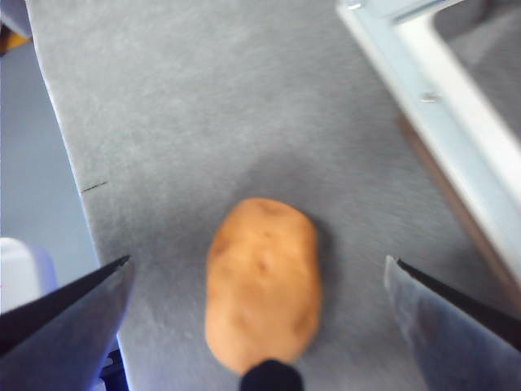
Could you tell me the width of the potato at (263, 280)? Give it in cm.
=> 5.9
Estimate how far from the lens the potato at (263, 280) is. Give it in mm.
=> 178
